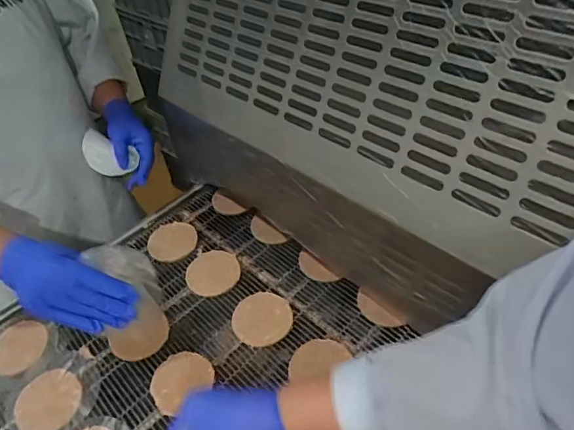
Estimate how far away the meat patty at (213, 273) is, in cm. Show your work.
Endpoints: (185, 273), (241, 273)
Physical span ≈ 8.7 cm
Apparent span = 241 − 185 = 56 px
Focal length ≈ 470 px
Depth = focal length × physical span ÷ apparent span = 470 × 8.7 ÷ 56 = 73.0 cm
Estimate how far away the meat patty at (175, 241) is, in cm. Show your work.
Endpoints: (147, 241), (197, 241)
Physical span ≈ 8.5 cm
Apparent span = 197 − 147 = 50 px
Depth = focal length × physical span ÷ apparent span = 470 × 8.5 ÷ 50 = 79.9 cm
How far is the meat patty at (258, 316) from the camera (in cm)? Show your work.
Endpoints: (231, 320), (293, 320)
Physical span ≈ 8.8 cm
Apparent span = 293 − 231 = 62 px
Depth = focal length × physical span ÷ apparent span = 470 × 8.8 ÷ 62 = 66.7 cm
